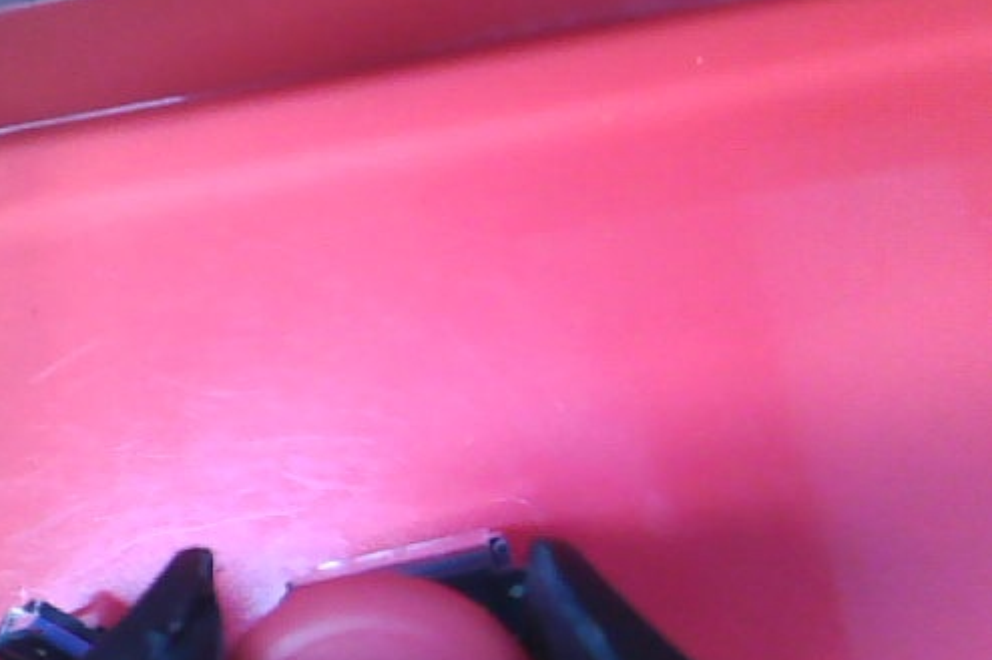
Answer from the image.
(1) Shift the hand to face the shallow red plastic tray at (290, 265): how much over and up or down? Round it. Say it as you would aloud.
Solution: left: two centimetres, then up: one centimetre
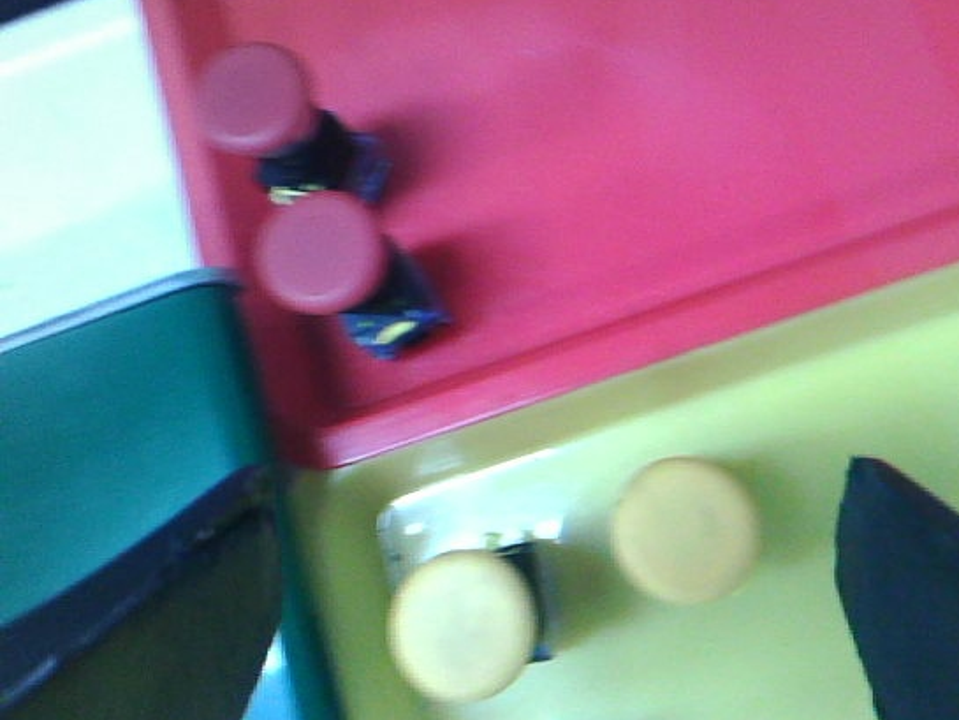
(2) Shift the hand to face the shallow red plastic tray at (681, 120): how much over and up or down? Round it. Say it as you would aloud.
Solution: right: four centimetres, then up: two centimetres
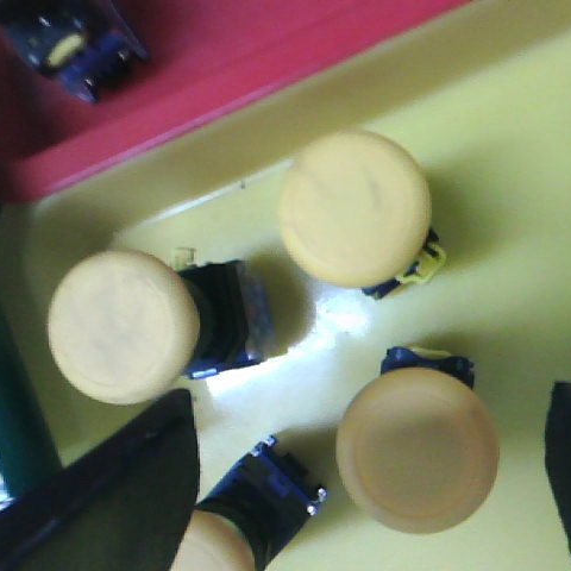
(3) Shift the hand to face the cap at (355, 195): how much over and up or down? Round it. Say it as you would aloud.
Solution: left: one centimetre, then up: four centimetres
